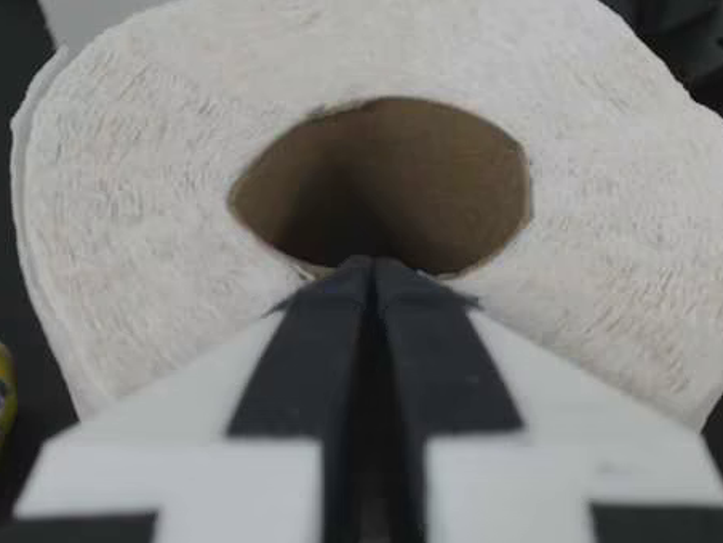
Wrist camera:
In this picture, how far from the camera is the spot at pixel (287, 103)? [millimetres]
137 millimetres.
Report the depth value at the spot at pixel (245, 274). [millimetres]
125 millimetres, roughly.
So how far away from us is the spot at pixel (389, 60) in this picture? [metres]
0.141 metres, roughly.
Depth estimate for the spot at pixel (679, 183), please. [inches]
5.3 inches from the camera.
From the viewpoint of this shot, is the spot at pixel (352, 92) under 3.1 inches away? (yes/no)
no
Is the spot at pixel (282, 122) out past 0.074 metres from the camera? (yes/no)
yes
